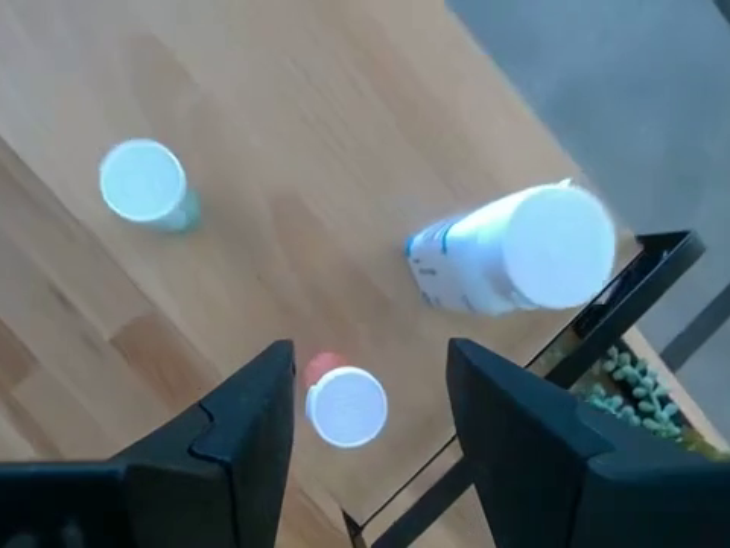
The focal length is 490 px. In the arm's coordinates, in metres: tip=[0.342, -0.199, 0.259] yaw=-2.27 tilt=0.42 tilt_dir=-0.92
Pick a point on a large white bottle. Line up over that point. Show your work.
Large white bottle: at (519, 251)
Going straight down, the gripper lands at: (330, 328)
Gap right in the picture ≈ 0.051 m
Gap up in the picture ≈ 0.028 m
Picture right, in the arm's axes = (cos(yaw), sin(yaw)) = (cos(-2.27), sin(-2.27)) = (-0.644, -0.765)
Picture up, in the arm's axes = (-sin(yaw), cos(yaw)) = (0.765, -0.644)
Move = gap right * picture right + gap up * picture up = 0.051 * (-0.644, -0.765) + 0.028 * (0.765, -0.644) = (-0.011, -0.057) m
Goal = tip + move = (0.342, -0.199) + (-0.011, -0.057) = (0.331, -0.256) m
Length of the move = sqrt((-0.011)^2 + (-0.057)^2) = 0.058 m
Lined up already (within 0.02 m)? 0.058 >= 0.02, so no
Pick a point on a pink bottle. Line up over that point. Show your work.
Pink bottle: at (345, 407)
Going straight down, the gripper lands at: (330, 328)
Gap right in the picture ≈ -0.001 m
Gap up in the picture ≈ -0.023 m
Picture right, in the arm's axes = (cos(yaw), sin(yaw)) = (cos(-2.27), sin(-2.27)) = (-0.644, -0.765)
Picture up, in the arm's axes = (-sin(yaw), cos(yaw)) = (0.765, -0.644)
Move = gap right * picture right + gap up * picture up = -0.001 * (-0.644, -0.765) + (-0.023) * (0.765, -0.644) = (-0.017, 0.016) m
Goal = tip + move = (0.342, -0.199) + (-0.017, 0.016) = (0.325, -0.183) m
Length of the move = sqrt((-0.017)^2 + 0.016^2) = 0.023 m
Lined up already (within 0.02 m)? 0.023 >= 0.02, so no
